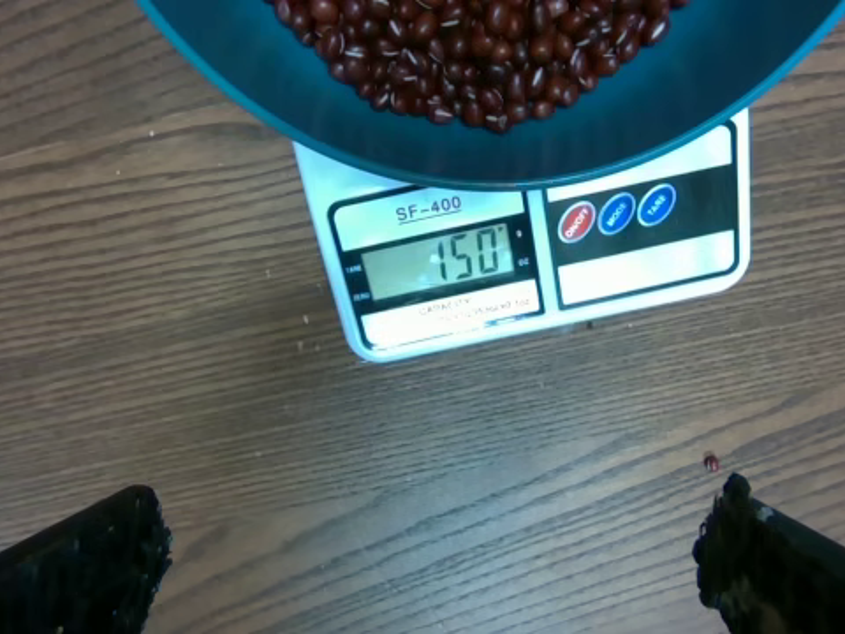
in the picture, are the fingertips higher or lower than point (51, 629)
Higher
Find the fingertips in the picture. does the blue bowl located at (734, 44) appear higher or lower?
Higher
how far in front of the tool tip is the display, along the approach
12.3 centimetres
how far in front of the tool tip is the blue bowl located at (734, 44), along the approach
7.7 centimetres
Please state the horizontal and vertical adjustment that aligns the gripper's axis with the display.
0.7 centimetres right and 0.2 centimetres up
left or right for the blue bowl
Right
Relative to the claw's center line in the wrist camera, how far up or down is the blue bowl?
7.1 centimetres up
